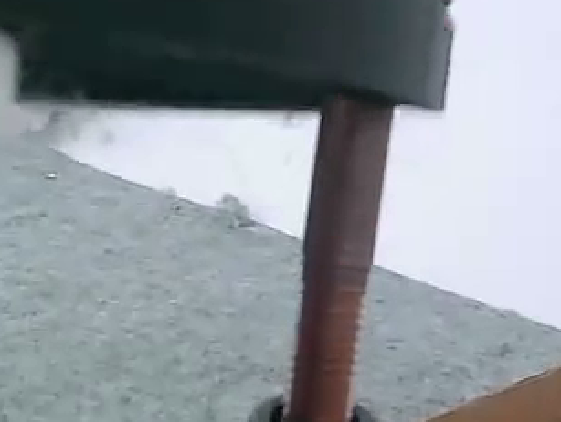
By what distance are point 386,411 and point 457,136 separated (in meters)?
0.203

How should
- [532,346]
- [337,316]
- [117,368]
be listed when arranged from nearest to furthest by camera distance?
[337,316] < [117,368] < [532,346]

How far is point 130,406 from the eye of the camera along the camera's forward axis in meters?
0.325

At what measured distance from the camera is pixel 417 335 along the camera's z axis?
16.86 inches

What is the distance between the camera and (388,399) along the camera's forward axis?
35.4 cm

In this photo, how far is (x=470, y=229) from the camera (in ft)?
1.605

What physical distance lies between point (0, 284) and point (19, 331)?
0.184 ft

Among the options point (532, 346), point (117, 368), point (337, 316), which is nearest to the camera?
point (337, 316)

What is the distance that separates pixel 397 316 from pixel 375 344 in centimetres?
4.4

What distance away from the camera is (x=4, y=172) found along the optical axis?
623 millimetres

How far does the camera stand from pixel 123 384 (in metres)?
0.342

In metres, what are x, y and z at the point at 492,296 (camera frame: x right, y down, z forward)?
(0.128, 0.051, 0.486)

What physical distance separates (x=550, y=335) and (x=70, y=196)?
33.6 cm

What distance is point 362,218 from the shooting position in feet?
0.339

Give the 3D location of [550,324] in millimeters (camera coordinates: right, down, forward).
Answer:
(158, 66, 466)

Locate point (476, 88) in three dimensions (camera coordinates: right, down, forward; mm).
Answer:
(113, -71, 476)

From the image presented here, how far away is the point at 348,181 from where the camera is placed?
0.336 ft

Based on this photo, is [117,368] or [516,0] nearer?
[117,368]

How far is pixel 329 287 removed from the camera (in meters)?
0.105

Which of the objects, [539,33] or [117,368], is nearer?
[117,368]

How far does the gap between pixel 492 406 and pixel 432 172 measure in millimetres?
236

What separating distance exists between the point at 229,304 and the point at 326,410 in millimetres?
332
